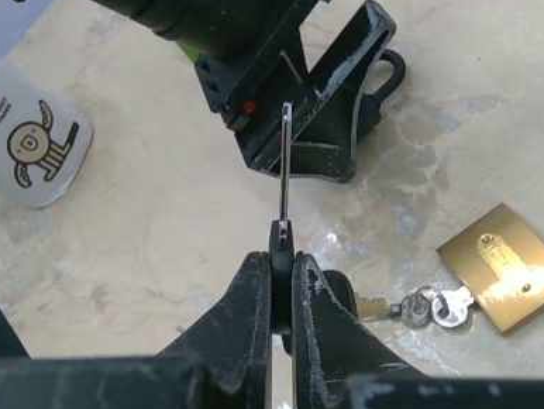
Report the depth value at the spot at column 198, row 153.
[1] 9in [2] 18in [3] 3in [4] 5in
2

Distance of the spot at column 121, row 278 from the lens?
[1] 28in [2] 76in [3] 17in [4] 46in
3

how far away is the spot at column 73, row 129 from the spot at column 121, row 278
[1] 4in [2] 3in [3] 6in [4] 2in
3

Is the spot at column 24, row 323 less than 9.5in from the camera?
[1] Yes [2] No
2

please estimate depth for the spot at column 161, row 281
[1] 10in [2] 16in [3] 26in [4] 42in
2

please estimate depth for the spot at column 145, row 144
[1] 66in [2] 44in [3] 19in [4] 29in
3

